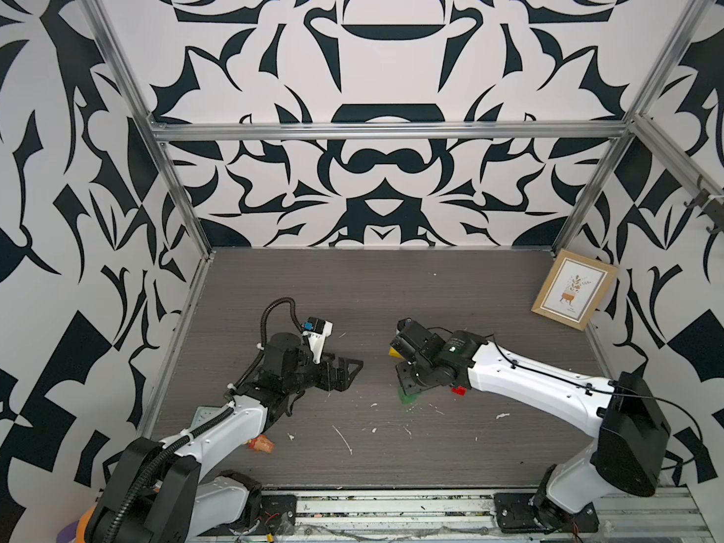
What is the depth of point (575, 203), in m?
1.14
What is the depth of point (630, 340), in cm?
95.1
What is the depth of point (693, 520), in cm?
75.9
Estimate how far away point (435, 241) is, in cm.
125.6
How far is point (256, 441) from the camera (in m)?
0.82
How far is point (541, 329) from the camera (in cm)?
105.8
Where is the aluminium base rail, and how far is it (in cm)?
(667, 511), 77.5 cm
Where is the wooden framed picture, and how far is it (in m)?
(574, 290), 1.014 m
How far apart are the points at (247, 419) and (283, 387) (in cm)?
11.3
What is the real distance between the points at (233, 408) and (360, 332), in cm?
50.3
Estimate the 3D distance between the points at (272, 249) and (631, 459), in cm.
107.3
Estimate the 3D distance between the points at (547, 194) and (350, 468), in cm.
93.8
